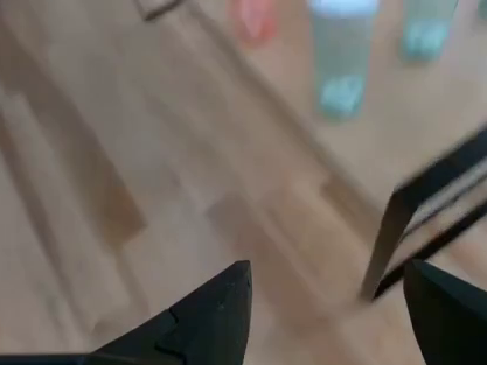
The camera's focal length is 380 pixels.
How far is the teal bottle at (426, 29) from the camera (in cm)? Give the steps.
Actual size ~ 2.2 cm
Opposite edges: (404, 27), (448, 31)
Size in the image = sqrt((448 - 404)**2 + (31 - 27)**2) = 44 px
Depth = focal length * actual size / size in the image = 380 * 2.2 / 44 = 19.0 cm
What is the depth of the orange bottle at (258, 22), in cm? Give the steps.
Actual size ~ 2.2 cm
Opposite edges: (235, 22), (276, 22)
Size in the image = 276 - 235 = 41 px
Depth = focal length * actual size / size in the image = 380 * 2.2 / 41 = 20.4 cm
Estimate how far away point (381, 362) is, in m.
0.274
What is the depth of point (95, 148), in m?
0.370
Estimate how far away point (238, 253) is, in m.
0.316
